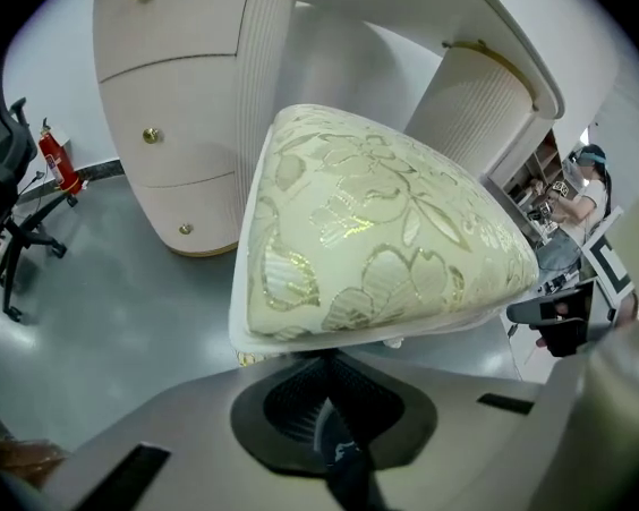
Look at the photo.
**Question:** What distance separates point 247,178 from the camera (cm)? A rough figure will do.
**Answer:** 33 cm

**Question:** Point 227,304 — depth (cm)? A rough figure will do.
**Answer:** 40 cm

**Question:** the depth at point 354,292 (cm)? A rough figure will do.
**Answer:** 8 cm

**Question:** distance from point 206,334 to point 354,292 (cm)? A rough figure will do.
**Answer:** 44 cm

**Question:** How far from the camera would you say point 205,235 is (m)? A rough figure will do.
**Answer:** 0.38 m

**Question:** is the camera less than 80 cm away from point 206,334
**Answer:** yes

